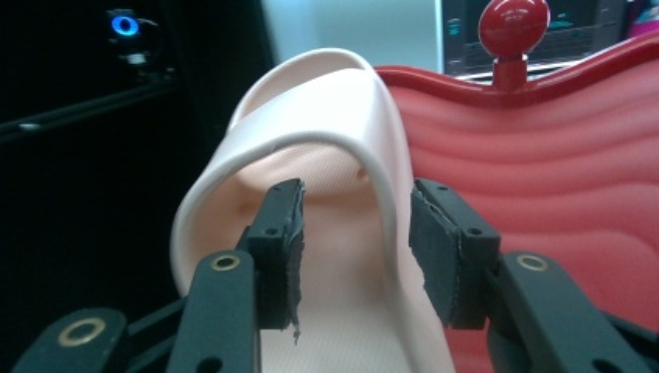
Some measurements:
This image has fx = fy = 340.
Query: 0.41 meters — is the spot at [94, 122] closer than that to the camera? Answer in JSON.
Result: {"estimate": false}
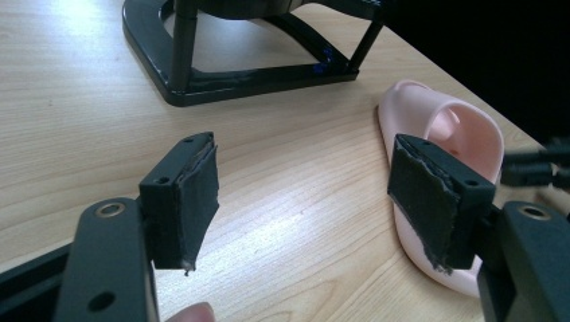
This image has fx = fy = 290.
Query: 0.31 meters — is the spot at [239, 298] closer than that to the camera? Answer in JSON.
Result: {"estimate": true}
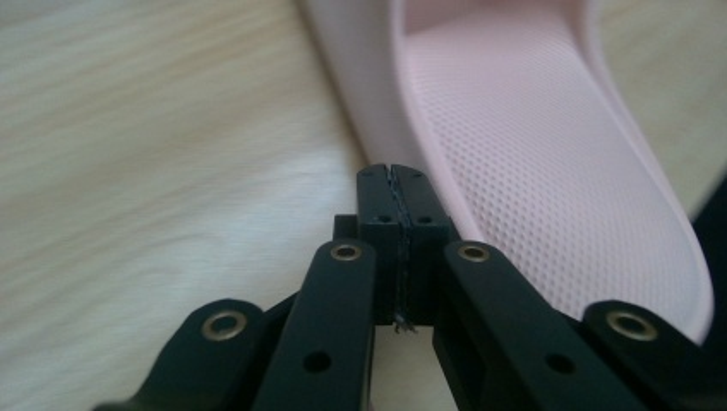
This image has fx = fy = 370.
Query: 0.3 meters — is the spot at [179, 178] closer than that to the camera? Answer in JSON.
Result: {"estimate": true}
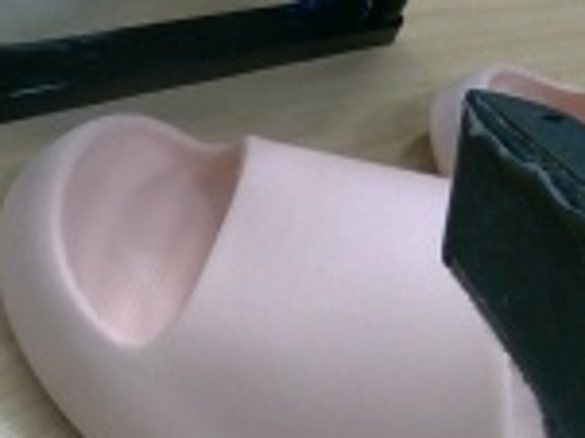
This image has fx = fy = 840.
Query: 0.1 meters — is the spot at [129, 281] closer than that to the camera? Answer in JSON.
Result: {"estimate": false}
